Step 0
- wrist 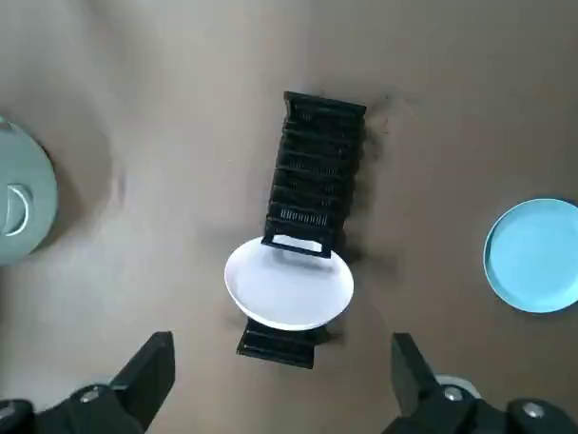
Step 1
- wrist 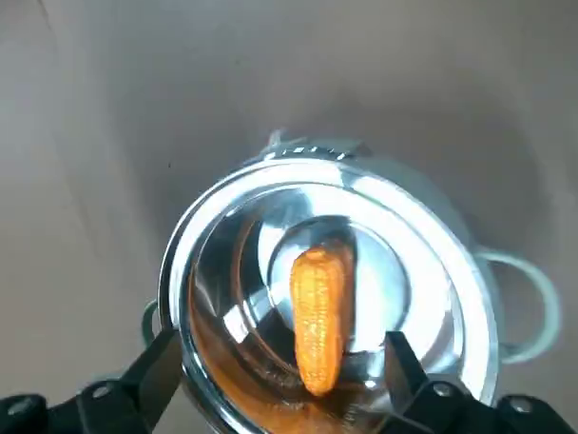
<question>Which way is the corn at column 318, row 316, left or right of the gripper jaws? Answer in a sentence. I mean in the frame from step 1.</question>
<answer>Compared with the jaws, the corn at column 318, row 316 is off to the right.</answer>
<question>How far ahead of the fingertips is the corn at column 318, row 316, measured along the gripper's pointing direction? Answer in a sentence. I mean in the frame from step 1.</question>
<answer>Measured along the approach axis, the fingertips are short of the corn at column 318, row 316 by 13.4 centimetres.</answer>
